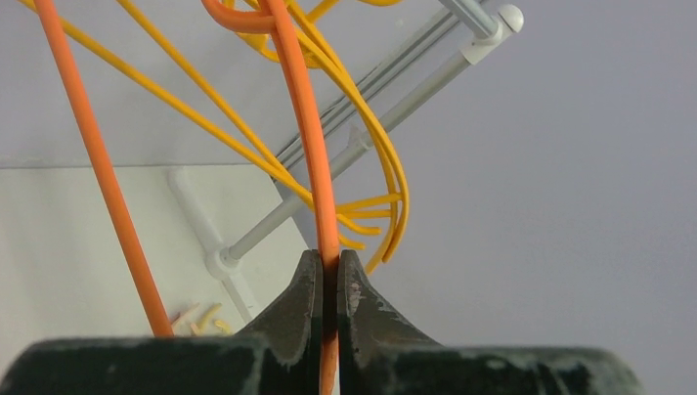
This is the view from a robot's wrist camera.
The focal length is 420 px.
distance from camera to the spot at pixel x=67, y=102	50 centimeters
range delta the spot at pixel x=529, y=79 minus the spot at pixel x=67, y=310	24 centimeters
the spot at pixel x=103, y=85/the spot at pixel x=440, y=141 farther from lens	The spot at pixel x=440, y=141
the spot at pixel x=391, y=118 camera distance	50 centimeters
camera depth of the spot at pixel x=696, y=345	64 centimeters
line length the spot at pixel x=67, y=310 to the spot at pixel x=440, y=141	65 centimeters
